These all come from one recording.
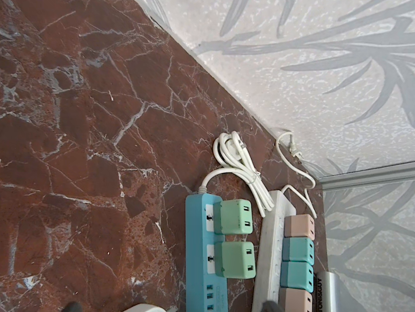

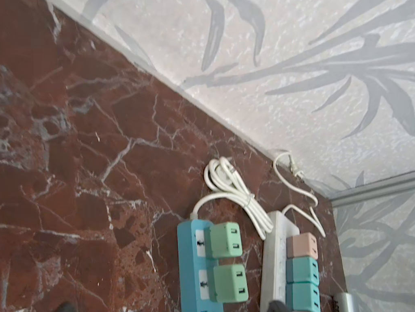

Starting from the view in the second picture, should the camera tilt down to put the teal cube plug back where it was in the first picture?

yes

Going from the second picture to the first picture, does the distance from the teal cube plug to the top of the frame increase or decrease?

decrease

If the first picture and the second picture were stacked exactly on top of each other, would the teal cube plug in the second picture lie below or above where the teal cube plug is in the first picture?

below

